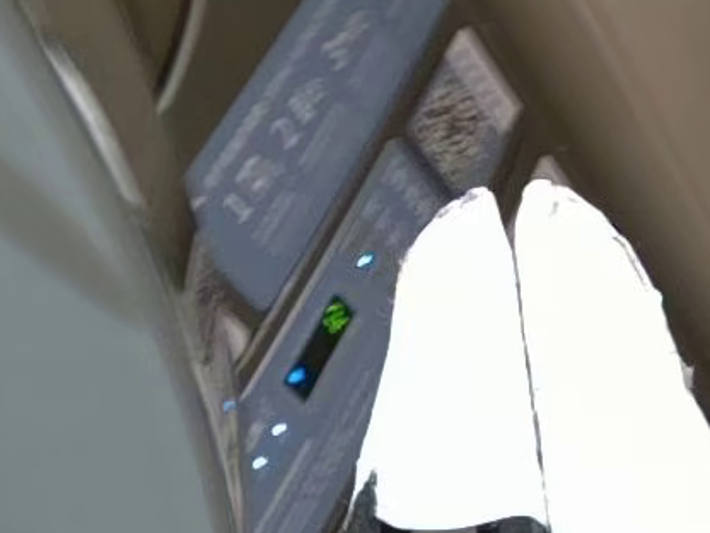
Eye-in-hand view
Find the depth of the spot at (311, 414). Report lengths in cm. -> The spot at (311, 414) sits about 69.3 cm away.
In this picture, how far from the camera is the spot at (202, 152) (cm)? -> The depth is 64.1 cm.
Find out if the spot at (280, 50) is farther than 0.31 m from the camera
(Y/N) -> Y
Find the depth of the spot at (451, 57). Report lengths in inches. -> Its depth is about 31.6 in.
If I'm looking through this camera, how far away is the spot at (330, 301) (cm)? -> The spot at (330, 301) sits about 70.8 cm away.
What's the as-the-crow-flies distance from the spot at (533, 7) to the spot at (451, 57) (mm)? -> My estimate is 106 mm.
